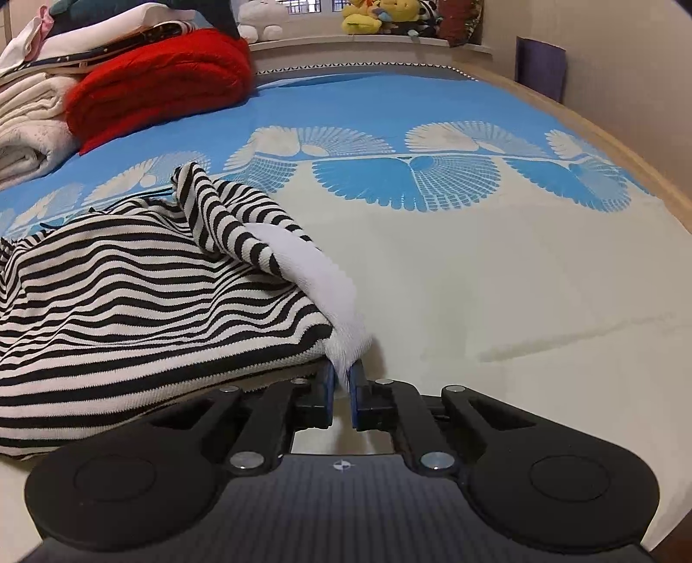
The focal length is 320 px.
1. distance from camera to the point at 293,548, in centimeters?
3.6 centimeters
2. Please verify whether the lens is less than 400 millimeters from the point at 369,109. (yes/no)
no
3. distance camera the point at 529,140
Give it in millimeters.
529 millimeters
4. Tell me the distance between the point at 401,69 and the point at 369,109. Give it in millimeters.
616 millimeters
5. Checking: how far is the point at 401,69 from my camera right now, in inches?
40.4 inches
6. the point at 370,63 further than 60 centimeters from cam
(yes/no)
yes
